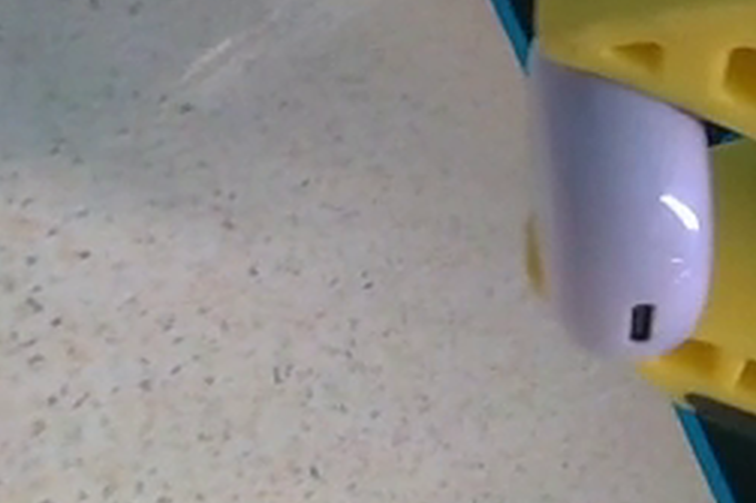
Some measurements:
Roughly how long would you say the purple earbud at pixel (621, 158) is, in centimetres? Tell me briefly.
A ruler laid along the purple earbud at pixel (621, 158) would read about 3.5 cm.

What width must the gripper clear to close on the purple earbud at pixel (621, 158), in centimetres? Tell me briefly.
The width across the purple earbud at pixel (621, 158) works out to 2.1 cm.

